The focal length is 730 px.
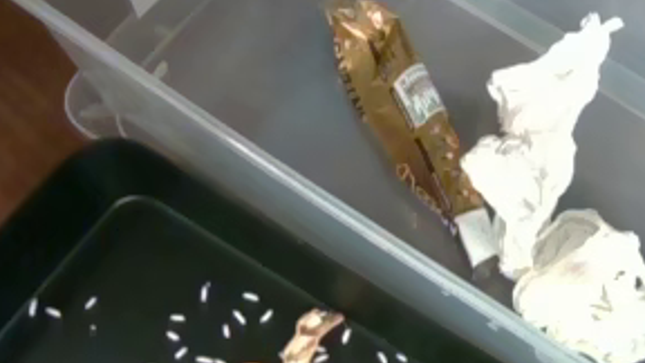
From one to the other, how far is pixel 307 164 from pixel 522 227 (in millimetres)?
115

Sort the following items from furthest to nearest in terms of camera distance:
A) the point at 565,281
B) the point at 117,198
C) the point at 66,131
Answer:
the point at 66,131 > the point at 117,198 > the point at 565,281

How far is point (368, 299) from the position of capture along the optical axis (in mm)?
324

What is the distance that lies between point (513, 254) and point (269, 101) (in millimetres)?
150

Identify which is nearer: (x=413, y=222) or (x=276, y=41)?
(x=413, y=222)

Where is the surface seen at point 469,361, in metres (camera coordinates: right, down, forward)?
(0.064, 0.079, 0.310)

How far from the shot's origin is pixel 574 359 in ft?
0.770

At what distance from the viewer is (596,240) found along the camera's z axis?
0.316 m

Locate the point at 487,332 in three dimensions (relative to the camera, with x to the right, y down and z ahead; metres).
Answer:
(0.062, 0.057, 0.268)

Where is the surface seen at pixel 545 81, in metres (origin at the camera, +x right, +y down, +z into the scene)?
(0.107, -0.048, 0.342)

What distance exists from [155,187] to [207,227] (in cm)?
3.0

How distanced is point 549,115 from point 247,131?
0.151m

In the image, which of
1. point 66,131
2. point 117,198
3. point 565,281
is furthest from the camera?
point 66,131

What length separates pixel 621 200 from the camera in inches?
14.06

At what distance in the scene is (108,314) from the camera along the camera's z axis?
345 mm

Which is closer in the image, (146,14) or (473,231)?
(473,231)

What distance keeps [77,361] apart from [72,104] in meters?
0.125

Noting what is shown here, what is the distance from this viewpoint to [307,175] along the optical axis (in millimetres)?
371

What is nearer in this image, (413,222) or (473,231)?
(473,231)

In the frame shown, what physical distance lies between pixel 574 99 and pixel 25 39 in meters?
0.281

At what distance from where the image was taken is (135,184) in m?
0.364

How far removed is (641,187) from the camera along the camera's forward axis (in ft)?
1.179

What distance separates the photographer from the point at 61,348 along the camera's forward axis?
1.115 ft
